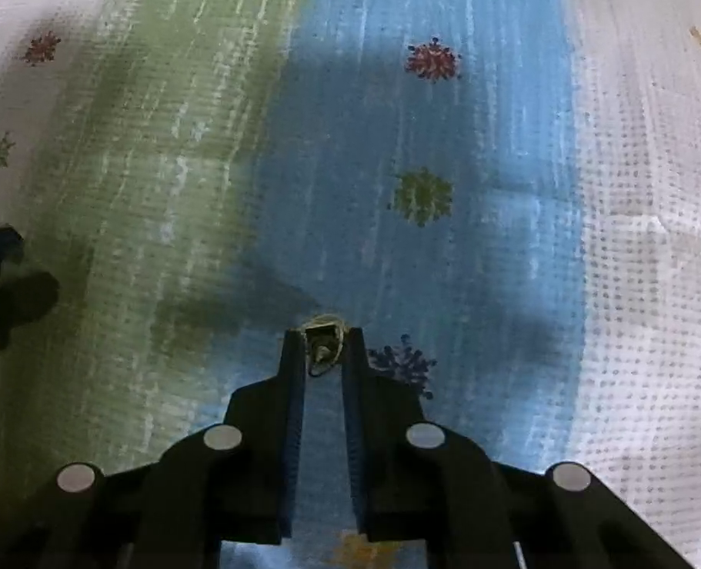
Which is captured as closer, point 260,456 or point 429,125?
point 260,456

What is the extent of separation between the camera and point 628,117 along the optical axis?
6.28 inches

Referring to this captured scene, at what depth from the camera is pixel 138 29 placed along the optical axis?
0.576ft

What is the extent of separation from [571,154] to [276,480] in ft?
0.49

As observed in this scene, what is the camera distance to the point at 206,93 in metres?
0.17

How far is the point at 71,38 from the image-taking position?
0.18 meters

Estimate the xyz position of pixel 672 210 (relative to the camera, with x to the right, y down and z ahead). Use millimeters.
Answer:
(126, -25, 152)

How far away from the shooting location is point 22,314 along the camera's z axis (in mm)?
115

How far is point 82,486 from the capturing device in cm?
6.4

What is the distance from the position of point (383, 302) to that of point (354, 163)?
0.160 feet

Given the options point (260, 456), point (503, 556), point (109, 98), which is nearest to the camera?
point (503, 556)

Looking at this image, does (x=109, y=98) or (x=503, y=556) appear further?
(x=109, y=98)

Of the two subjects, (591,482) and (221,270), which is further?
(221,270)

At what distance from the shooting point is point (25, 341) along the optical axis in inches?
5.71

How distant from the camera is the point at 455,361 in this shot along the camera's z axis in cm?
14.4

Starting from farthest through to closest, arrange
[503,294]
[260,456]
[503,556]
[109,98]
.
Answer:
[109,98], [503,294], [260,456], [503,556]

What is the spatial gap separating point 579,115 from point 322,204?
0.11 meters

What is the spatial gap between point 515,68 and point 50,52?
8.42 inches

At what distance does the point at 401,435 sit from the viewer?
8.5cm

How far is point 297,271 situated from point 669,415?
143 millimetres

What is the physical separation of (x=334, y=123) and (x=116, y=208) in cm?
8.6

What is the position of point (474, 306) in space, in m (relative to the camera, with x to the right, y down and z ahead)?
(0.039, 0.007, 0.147)

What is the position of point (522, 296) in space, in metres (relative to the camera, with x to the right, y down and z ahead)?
(0.056, 0.005, 0.147)
